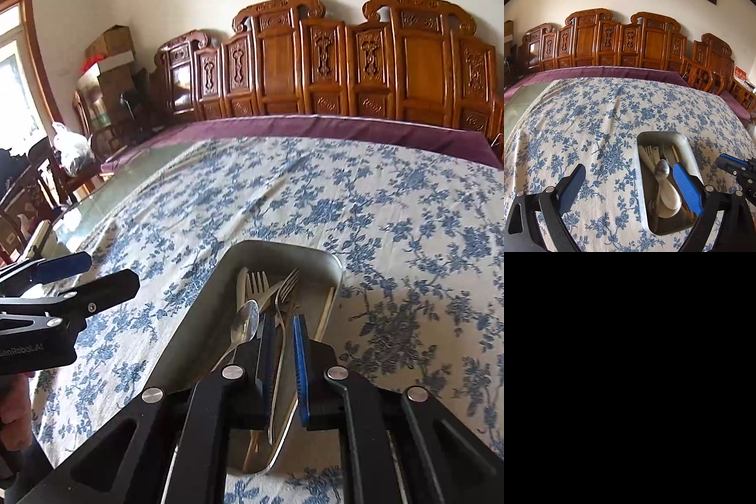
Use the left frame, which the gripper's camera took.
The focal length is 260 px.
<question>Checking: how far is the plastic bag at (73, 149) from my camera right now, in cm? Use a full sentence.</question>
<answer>The distance between the lens and the plastic bag at (73, 149) is 141.5 cm.</answer>
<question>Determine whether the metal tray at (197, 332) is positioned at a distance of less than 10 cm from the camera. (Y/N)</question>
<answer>N</answer>
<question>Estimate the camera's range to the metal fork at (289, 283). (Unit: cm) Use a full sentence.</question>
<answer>In this image, the depth of the metal fork at (289, 283) is roughly 26.8 cm.</answer>
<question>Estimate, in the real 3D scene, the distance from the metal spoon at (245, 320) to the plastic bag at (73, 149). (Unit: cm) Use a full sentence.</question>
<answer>Measured in 3D, the distance from the metal spoon at (245, 320) to the plastic bag at (73, 149) is 193.3 cm.</answer>
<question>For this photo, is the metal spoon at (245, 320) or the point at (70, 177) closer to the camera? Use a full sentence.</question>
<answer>Between the metal spoon at (245, 320) and the point at (70, 177), the one that comes first in depth is the metal spoon at (245, 320).</answer>
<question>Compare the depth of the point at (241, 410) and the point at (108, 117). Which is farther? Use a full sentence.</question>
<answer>Of the point at (241, 410) and the point at (108, 117), the one farther from the camera is the point at (108, 117).</answer>
